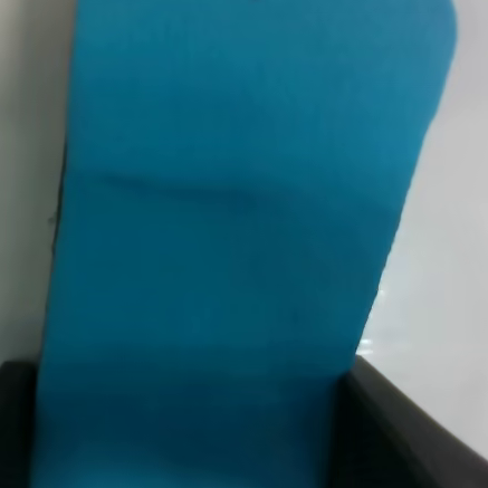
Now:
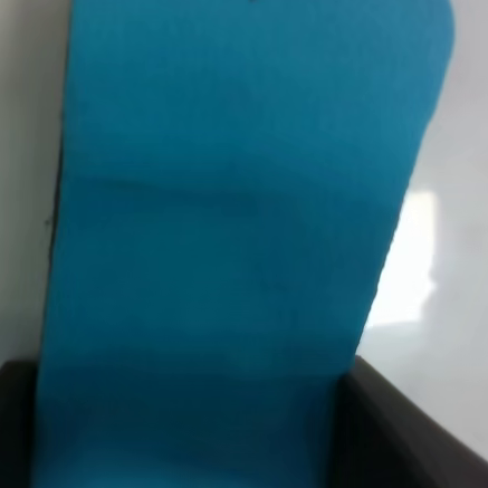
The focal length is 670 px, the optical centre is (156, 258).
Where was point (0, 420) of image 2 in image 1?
on the gripper
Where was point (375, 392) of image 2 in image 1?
on the gripper
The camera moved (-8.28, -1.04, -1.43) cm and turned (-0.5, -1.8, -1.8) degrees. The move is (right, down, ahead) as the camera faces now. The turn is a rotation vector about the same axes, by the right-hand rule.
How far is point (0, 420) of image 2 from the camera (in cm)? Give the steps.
Same point in image 1: it moves with the camera, so can't triangulate
Depth by eye ~ 10.5 cm
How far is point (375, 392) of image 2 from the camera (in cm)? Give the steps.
Same point in image 1: it moves with the camera, so can't triangulate
Depth by eye ~ 11.1 cm
